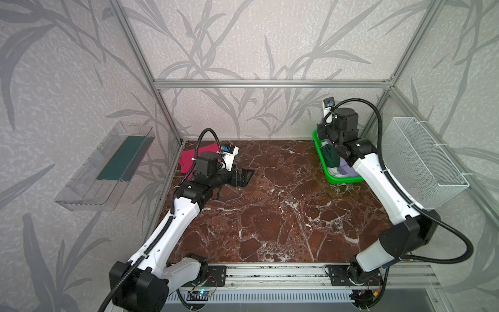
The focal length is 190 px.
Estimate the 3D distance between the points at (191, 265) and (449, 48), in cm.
117.9
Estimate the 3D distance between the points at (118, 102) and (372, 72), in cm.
115.7
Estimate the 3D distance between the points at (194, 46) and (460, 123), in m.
1.081
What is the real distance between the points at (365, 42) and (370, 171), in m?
0.670
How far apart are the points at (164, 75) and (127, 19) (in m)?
0.243
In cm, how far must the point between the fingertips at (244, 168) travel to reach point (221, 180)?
14.7
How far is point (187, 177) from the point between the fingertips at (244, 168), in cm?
24.2
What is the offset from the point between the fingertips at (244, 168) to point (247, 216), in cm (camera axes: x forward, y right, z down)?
14.8, -0.4, 23.6
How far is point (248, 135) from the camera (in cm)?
126.2
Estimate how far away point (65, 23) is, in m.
0.558
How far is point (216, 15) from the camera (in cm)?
77.0
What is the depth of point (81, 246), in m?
0.610
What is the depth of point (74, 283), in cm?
57.6
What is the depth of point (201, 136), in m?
0.575
